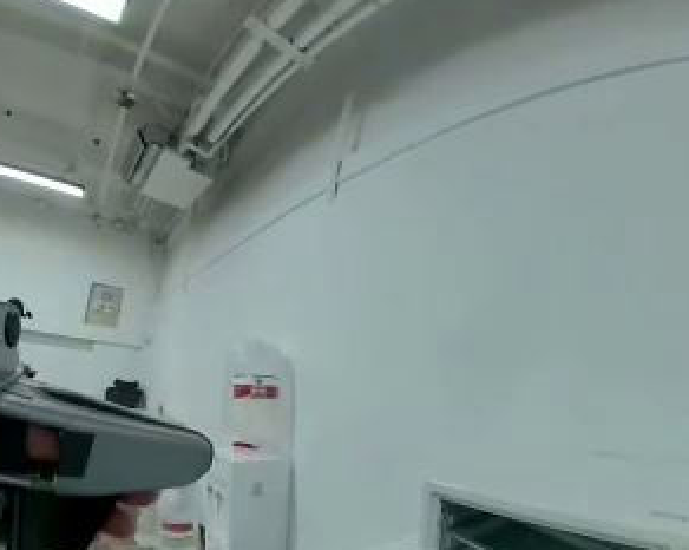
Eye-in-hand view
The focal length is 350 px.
From the camera's point of view, is the spot at x=364, y=76 more than 500 cm away?
Answer: No.
Estimate the distance between the camera and the spot at x=230, y=201. (in cm)
Answer: 327
how far away is the spot at x=256, y=334 from the camera in this shot
(in cm)
Answer: 208
The spot at x=213, y=180 is further than the spot at x=307, y=102 by how much? (in cm)
Answer: 117
How far is the spot at x=319, y=64 from me, looking through this camera? (in cm)
Answer: 282
